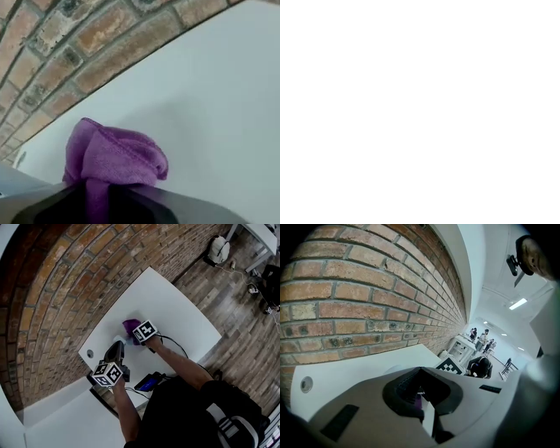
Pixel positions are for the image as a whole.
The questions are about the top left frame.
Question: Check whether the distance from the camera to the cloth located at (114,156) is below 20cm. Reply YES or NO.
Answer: YES

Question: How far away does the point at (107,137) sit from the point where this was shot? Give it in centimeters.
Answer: 10.2cm

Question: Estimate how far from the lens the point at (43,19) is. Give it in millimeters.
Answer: 153mm

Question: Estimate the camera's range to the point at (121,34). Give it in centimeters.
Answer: 21.0cm

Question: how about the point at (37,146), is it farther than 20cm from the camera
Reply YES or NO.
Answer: YES

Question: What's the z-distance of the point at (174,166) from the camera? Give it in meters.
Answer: 0.118m

